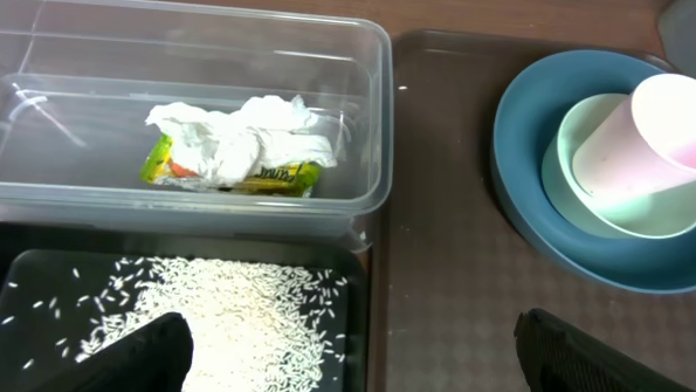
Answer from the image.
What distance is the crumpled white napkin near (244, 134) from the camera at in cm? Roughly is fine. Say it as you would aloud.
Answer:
twenty-eight centimetres
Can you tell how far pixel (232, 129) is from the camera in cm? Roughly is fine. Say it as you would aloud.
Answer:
twenty-eight centimetres
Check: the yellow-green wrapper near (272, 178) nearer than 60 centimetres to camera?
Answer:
yes
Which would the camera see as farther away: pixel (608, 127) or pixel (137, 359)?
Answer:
pixel (608, 127)
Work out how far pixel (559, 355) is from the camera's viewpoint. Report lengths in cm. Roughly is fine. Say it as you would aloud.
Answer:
eight centimetres
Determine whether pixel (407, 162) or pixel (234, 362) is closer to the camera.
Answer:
pixel (234, 362)
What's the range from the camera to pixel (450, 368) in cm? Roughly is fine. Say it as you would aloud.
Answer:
twenty-seven centimetres
